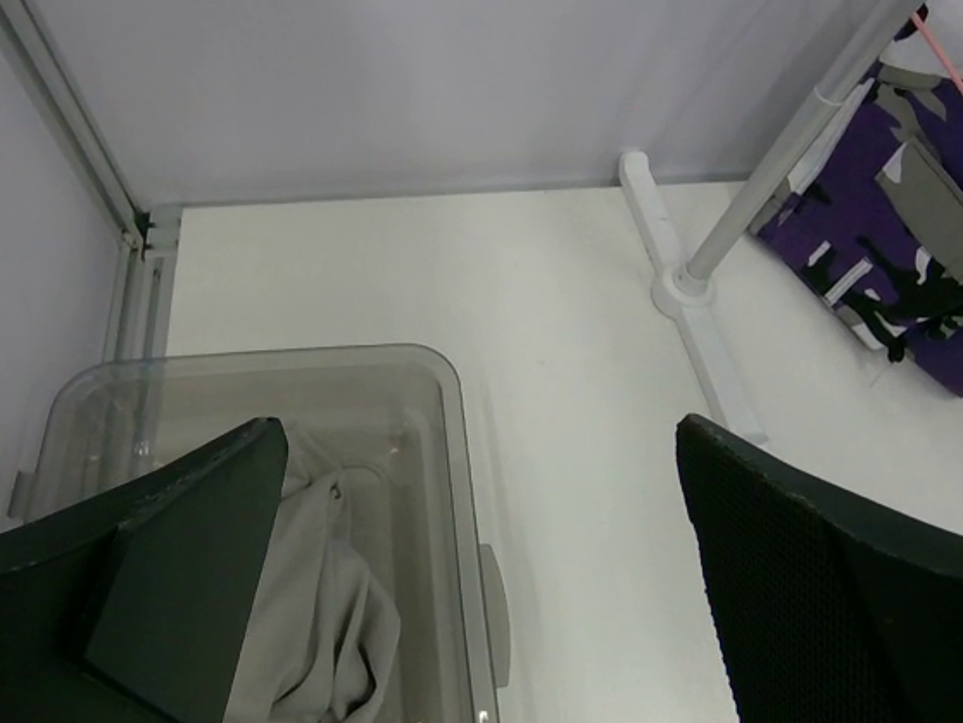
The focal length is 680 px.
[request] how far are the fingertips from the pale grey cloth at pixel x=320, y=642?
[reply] 33.0 cm
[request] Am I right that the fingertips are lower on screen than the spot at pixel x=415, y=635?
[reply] no
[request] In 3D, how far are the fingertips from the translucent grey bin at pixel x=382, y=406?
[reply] 43.6 cm
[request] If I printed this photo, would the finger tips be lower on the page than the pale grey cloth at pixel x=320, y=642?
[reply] no
